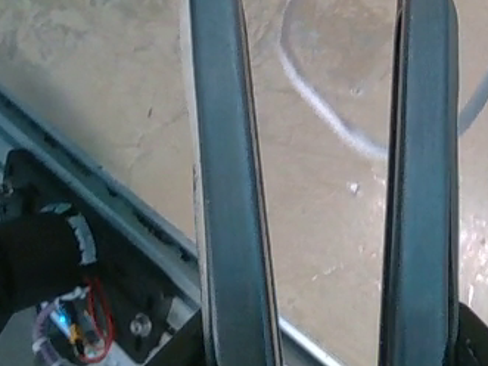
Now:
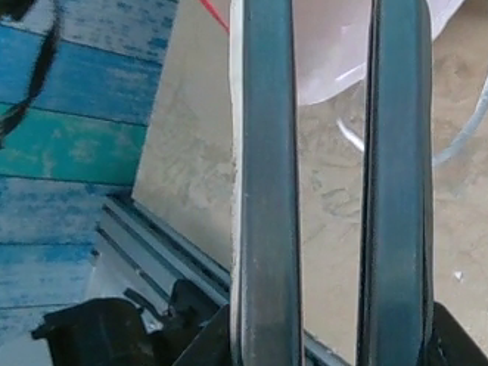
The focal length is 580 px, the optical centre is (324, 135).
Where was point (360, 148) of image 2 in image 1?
hidden
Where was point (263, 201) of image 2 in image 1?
moved
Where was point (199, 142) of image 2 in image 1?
out of view
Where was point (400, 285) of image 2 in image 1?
moved
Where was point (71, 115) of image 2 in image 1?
out of view
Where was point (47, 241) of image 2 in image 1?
out of view
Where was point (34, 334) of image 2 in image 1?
out of view
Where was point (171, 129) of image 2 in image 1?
out of view
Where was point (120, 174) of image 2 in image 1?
out of view
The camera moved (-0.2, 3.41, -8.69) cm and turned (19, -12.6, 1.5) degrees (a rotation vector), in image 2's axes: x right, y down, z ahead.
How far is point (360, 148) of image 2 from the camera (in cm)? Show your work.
In image 1: hidden, so can't triangulate
Estimated depth ≈ 41.7 cm
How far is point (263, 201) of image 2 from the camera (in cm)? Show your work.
In image 1: it moved, so can't triangulate
Estimated depth ≈ 8.2 cm
